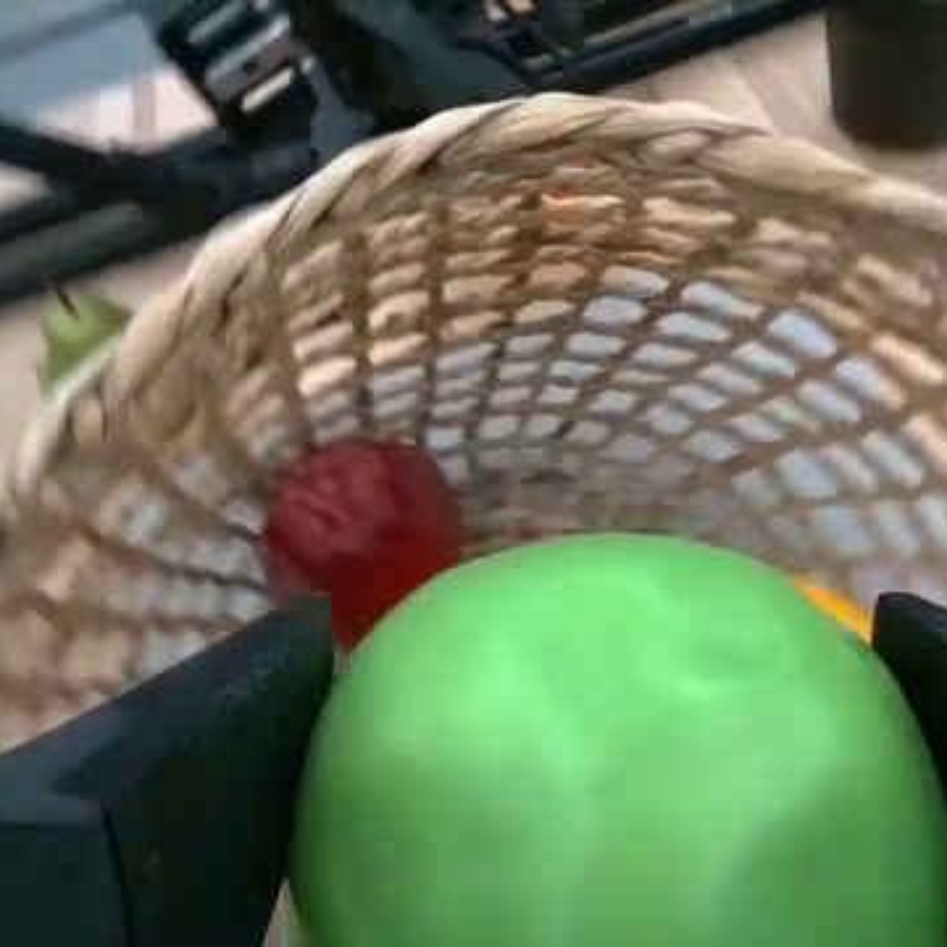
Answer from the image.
Q: How far apart are the jaw tips and the red fruit @ column 364, row 535? Tell me briefly.
A: About 19.1 cm from the red fruit @ column 364, row 535.
Q: How far apart are the jaw tips and the green fruit @ column 622, row 772? Tell me briefly.
A: About 3.7 cm from the green fruit @ column 622, row 772.
